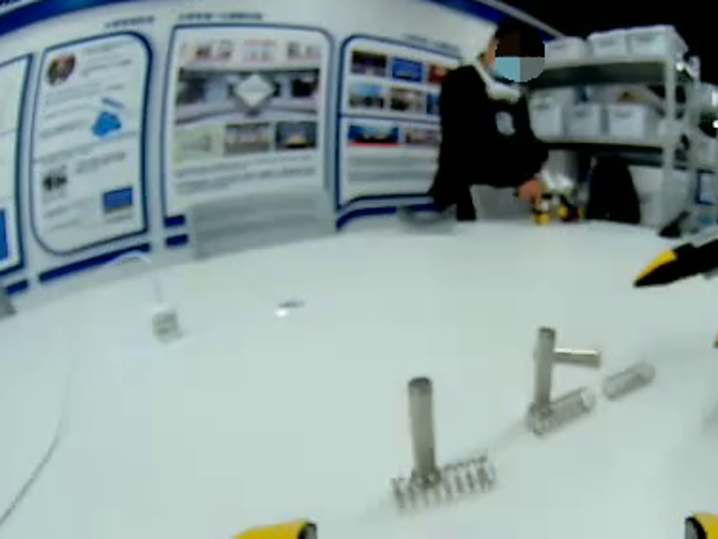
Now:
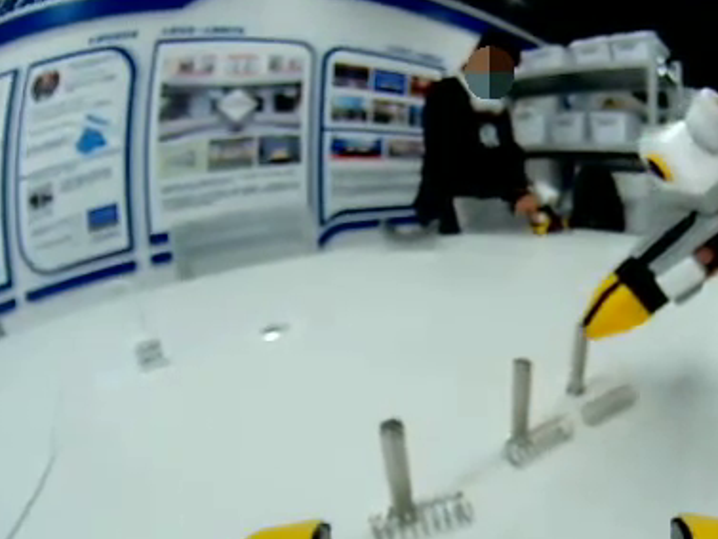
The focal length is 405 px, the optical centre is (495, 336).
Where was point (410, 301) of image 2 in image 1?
[428, 281]
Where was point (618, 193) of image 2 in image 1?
[634, 186]
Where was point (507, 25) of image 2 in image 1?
[524, 16]
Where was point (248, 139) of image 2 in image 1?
[264, 125]
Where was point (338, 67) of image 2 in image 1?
[355, 54]
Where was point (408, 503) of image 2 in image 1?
[432, 465]
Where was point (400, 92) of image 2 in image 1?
[417, 80]
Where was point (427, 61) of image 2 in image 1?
[444, 50]
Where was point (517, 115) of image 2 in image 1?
[534, 105]
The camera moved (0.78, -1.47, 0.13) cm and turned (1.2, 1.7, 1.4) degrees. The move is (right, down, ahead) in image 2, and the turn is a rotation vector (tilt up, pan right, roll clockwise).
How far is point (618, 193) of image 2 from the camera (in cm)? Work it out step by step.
In image 1: (634, 186)
Lens distortion: too large to triangulate
Depth ≈ 208.9 cm
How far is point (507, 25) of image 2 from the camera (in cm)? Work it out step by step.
In image 1: (524, 16)
Lens distortion: too large to triangulate
Depth ≈ 257.1 cm
